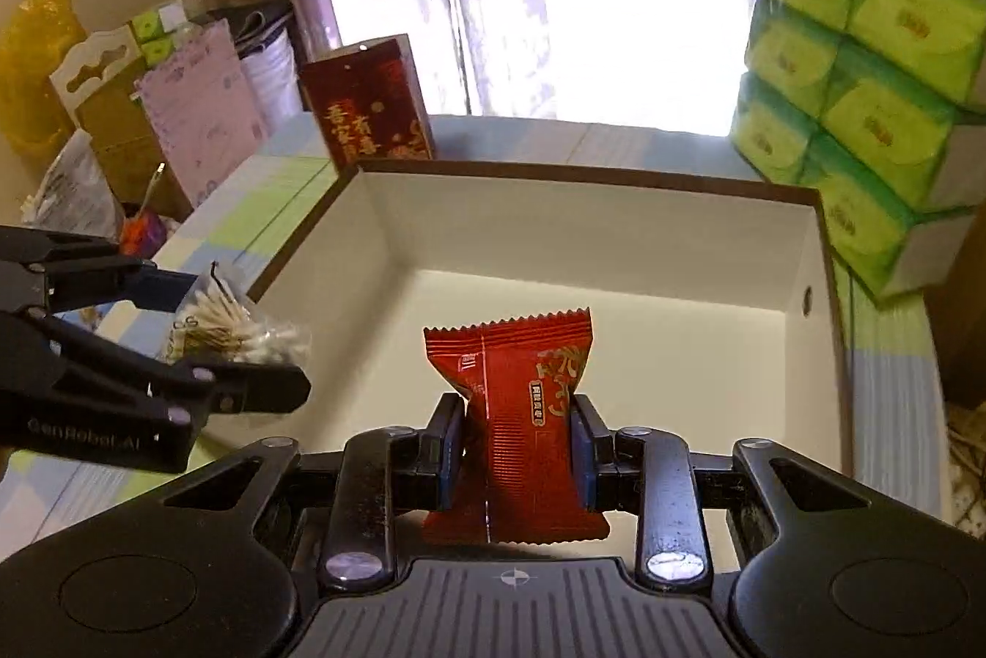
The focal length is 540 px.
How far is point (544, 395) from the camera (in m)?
0.12
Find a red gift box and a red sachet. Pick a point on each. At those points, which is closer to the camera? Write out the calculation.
Red gift box: pixel (362, 92), depth ~ 46.8 cm
Red sachet: pixel (517, 373), depth ~ 11.8 cm
Compare the depths: 11.8 < 46.8
Closer: red sachet
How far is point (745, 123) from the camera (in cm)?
46.6
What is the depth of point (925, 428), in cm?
27.0
